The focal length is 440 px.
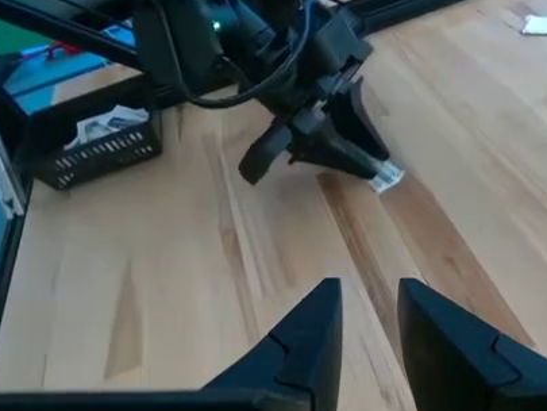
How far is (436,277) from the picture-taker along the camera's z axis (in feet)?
1.047

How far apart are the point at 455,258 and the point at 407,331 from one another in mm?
259

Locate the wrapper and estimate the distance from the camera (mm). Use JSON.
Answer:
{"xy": [385, 179], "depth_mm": 402}

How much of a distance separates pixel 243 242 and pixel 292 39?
0.588ft

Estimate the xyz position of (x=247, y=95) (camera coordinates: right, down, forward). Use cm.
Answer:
(-2.0, -9.3, 38.3)

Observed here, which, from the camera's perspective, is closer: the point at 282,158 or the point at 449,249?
the point at 449,249

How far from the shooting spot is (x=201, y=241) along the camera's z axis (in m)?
0.421

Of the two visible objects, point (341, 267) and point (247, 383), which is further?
point (341, 267)

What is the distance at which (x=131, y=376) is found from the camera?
13.68 inches

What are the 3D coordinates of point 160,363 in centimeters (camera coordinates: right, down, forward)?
(-8.6, 12.1, 34.8)

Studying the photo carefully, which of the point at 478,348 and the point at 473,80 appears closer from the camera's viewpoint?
the point at 478,348

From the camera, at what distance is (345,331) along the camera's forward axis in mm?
315

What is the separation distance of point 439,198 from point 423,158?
0.173 feet

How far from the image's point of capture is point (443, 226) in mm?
347

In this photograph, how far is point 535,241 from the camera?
311mm

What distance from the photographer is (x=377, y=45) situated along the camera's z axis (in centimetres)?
55.8

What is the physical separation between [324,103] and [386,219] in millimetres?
121

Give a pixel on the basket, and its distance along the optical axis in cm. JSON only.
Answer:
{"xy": [97, 146], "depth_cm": 50.4}

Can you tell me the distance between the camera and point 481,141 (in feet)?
1.298
